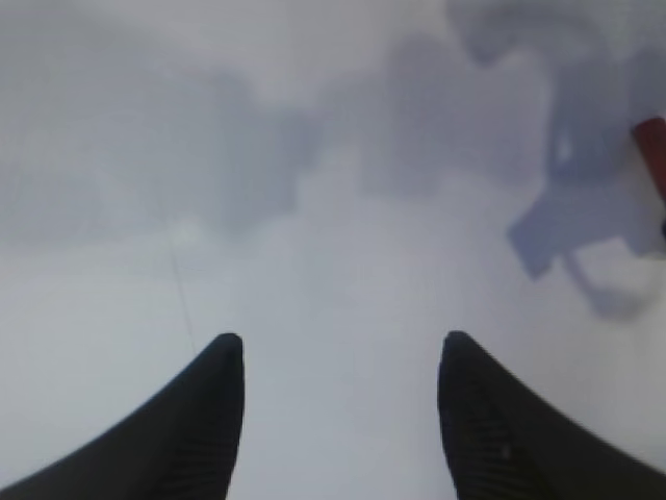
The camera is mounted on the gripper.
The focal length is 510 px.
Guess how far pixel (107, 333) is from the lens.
0.206 metres
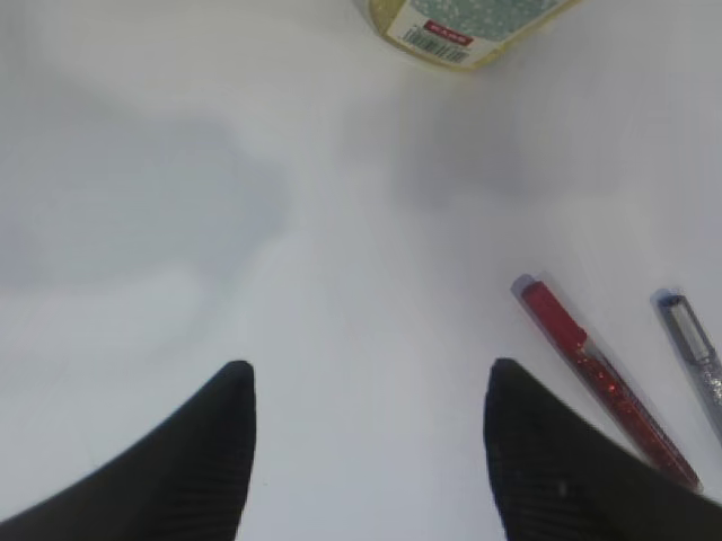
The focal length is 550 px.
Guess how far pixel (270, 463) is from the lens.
0.235 metres
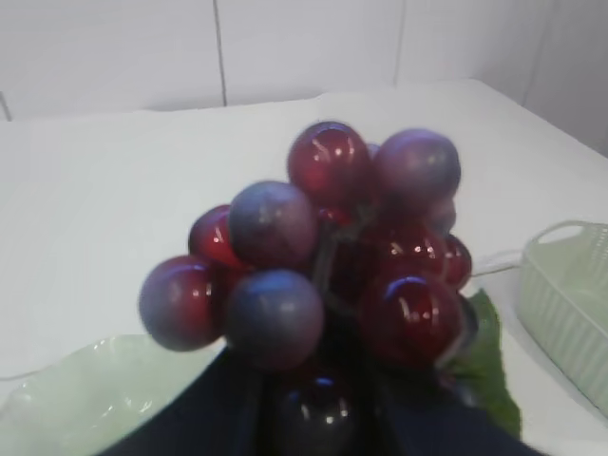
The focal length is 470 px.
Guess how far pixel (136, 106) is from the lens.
0.875 metres
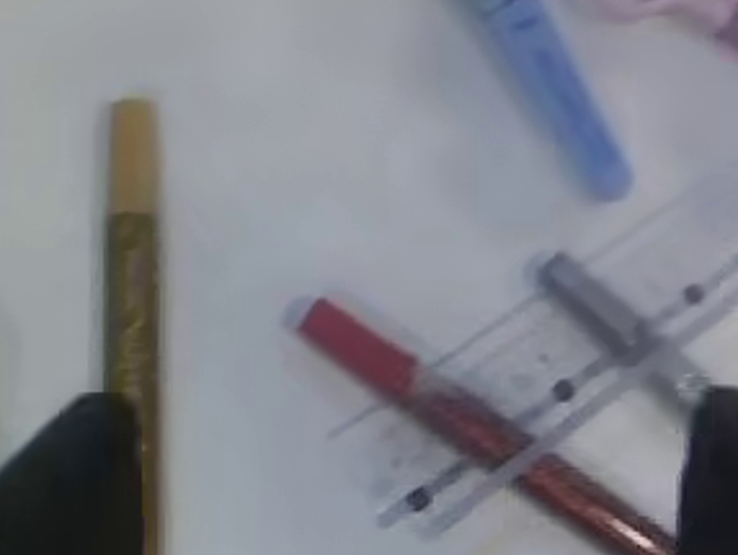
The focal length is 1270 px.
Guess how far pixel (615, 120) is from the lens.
0.387 metres
